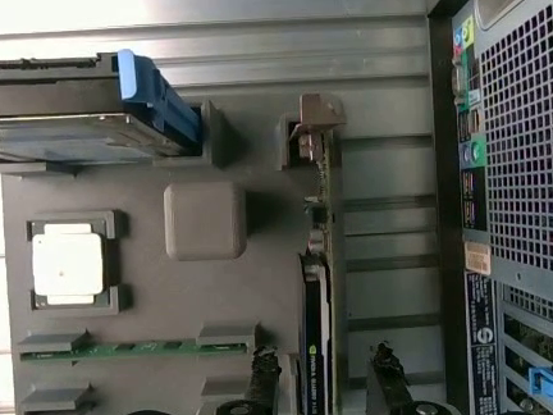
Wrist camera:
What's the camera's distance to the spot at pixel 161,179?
It's about 0.328 meters away.
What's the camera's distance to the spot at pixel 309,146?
It's about 0.255 meters away.
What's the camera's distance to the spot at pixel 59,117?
It's about 0.179 meters away.
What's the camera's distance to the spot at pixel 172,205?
It's about 0.188 meters away.
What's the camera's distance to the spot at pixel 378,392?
It's about 0.126 meters away.
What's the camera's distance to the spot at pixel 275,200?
It's about 0.329 meters away.
